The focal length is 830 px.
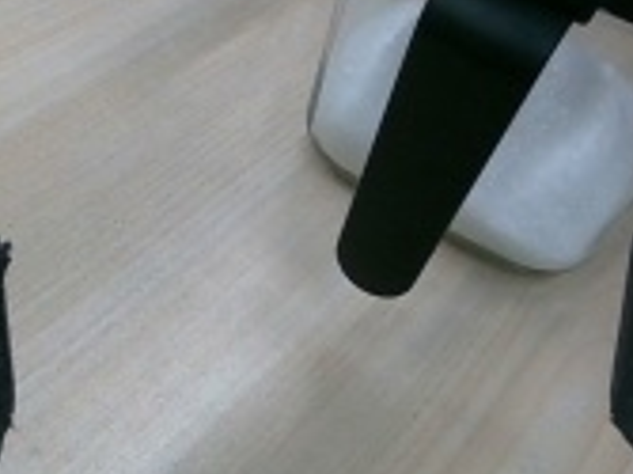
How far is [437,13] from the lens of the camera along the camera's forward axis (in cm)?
11.7

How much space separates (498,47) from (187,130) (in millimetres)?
93

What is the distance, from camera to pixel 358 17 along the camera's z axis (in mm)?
159

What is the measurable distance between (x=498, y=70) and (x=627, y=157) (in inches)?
1.99

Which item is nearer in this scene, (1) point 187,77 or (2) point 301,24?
(1) point 187,77

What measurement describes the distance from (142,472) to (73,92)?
9.4 cm

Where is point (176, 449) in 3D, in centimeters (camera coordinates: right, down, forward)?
(-2.5, 3.7, 14.3)

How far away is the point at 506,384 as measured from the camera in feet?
0.54

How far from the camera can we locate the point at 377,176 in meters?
0.14

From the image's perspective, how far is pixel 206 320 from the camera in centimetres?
16.0

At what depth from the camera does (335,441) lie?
0.15m

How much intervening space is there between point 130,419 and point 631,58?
0.341 ft

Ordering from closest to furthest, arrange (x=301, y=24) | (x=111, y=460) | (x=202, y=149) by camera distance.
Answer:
(x=111, y=460) → (x=202, y=149) → (x=301, y=24)

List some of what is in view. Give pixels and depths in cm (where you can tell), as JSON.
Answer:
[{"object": "black latch", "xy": [434, 123], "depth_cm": 12.5}, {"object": "jar", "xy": [506, 145]}]

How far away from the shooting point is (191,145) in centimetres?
18.7

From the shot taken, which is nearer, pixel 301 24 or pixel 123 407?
pixel 123 407

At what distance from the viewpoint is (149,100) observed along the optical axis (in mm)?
193

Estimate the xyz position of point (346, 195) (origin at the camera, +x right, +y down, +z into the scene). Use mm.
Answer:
(6, -10, 188)
